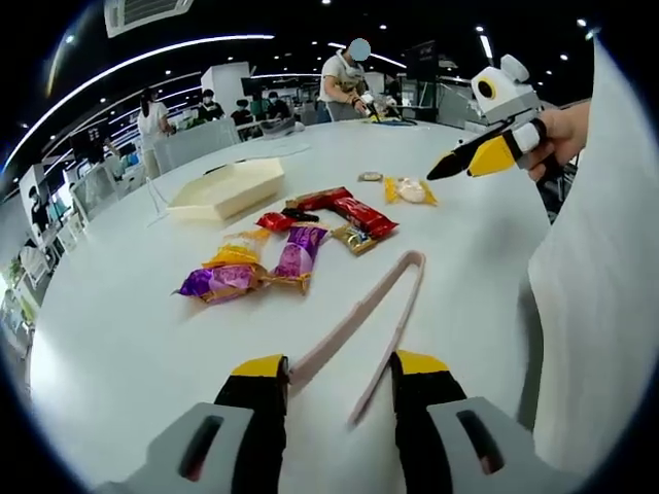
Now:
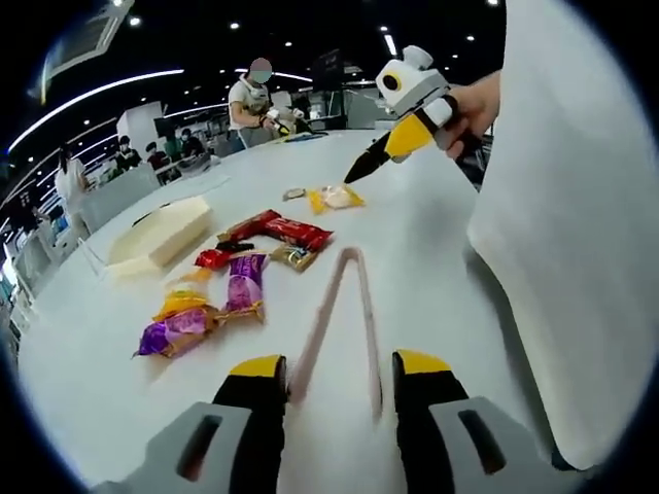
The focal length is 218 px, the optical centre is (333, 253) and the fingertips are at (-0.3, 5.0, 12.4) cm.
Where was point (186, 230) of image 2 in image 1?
[256, 189]
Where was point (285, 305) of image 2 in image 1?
[331, 283]
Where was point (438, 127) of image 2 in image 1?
[522, 153]
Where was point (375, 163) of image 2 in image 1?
[458, 166]
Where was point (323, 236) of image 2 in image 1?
[388, 226]
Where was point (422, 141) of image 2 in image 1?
[505, 165]
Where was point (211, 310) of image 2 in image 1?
[260, 270]
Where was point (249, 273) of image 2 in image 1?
[306, 244]
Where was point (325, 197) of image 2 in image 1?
[400, 187]
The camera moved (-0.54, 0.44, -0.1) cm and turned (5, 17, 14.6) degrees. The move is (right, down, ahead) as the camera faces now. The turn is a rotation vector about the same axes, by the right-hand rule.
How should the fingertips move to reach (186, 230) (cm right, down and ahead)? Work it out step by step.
In image 1: (256, 189)
Lens distortion: too large to triangulate
Estimated depth: about 23.6 cm
Right of the camera: about -19.2 cm
Down from the camera: about -3.1 cm
From the fingertips = (right, down, depth) - fingertips = (-19.2, -3.1, 23.6) - (-0.3, 5.0, 12.4) = (-18.9, -8.1, 11.2) cm
Would closing now pinch that exact spot? no
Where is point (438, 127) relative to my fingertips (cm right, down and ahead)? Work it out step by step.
In image 1: (522, 153)
Lens distortion: too large to triangulate
Estimated depth: about 15.9 cm
Right of the camera: about 9.6 cm
Down from the camera: about -11.7 cm
From the fingertips = (right, down, depth) - fingertips = (9.6, -11.7, 15.9) - (-0.3, 5.0, 12.4) = (9.9, -16.7, 3.5) cm
Would closing now pinch that exact spot? no
